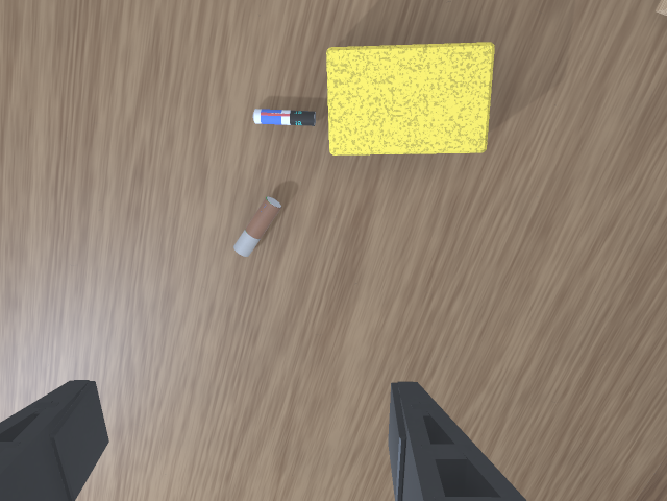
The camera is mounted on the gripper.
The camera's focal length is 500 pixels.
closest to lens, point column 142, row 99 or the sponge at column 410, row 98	sponge at column 410, row 98
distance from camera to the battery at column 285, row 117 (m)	0.36
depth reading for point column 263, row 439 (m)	0.47
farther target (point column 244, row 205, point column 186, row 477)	point column 186, row 477
